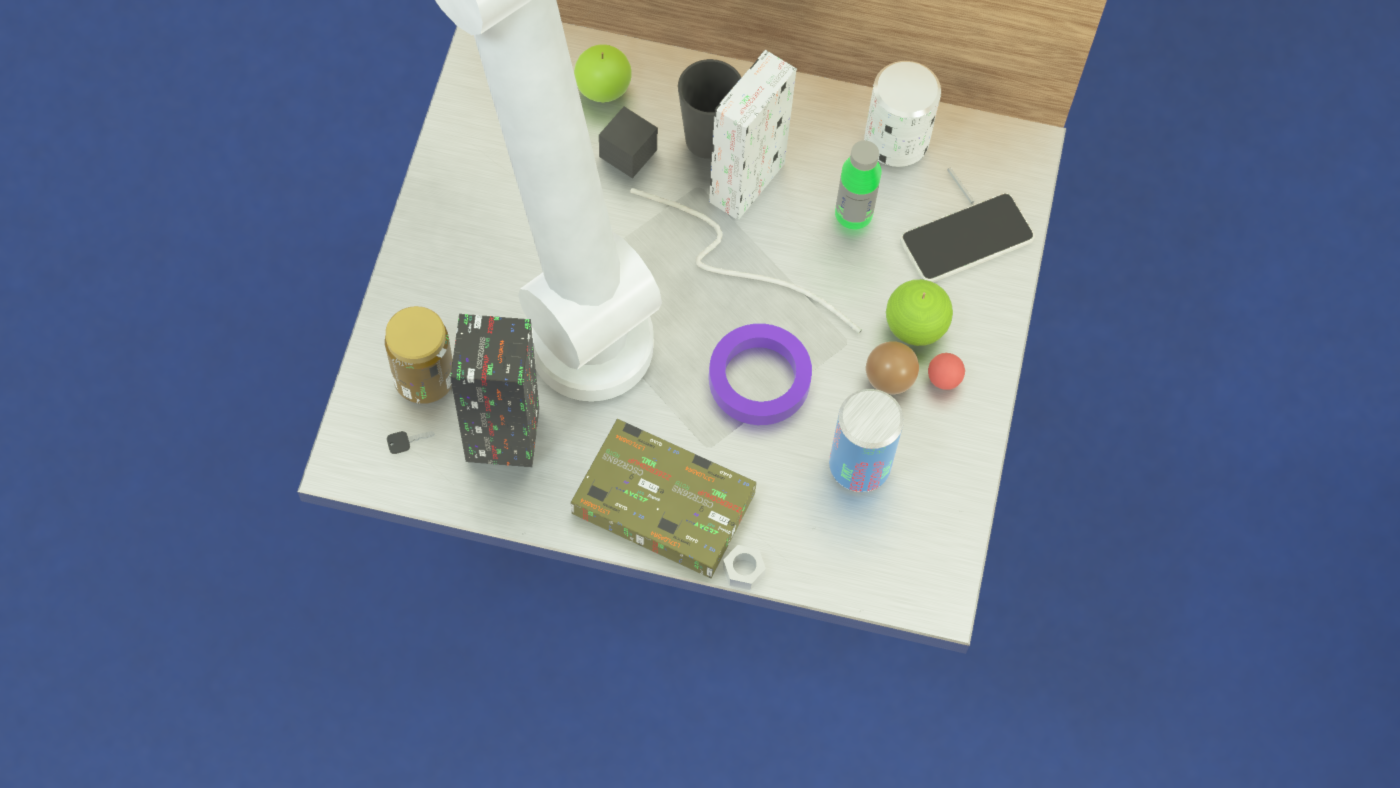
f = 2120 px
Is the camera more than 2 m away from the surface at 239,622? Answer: yes
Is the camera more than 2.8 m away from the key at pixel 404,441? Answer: no
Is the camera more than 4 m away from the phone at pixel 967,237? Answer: no
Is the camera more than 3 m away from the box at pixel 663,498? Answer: no
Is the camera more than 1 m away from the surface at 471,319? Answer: yes
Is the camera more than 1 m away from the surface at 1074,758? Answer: yes
